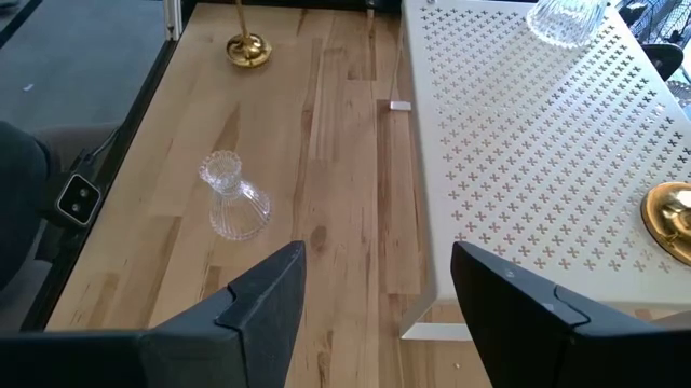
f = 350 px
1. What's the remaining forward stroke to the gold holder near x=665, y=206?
0.123 m.
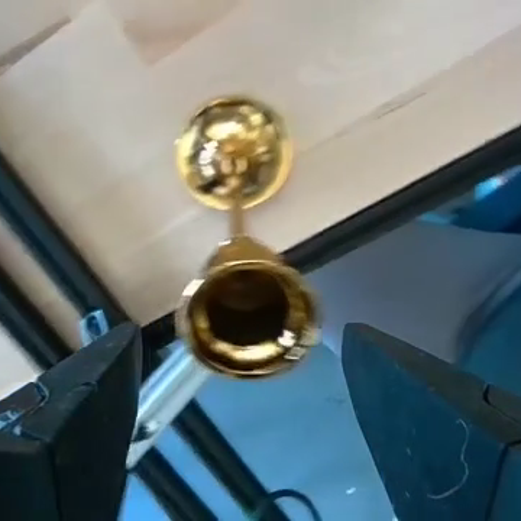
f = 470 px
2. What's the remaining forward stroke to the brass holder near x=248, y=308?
0.014 m.
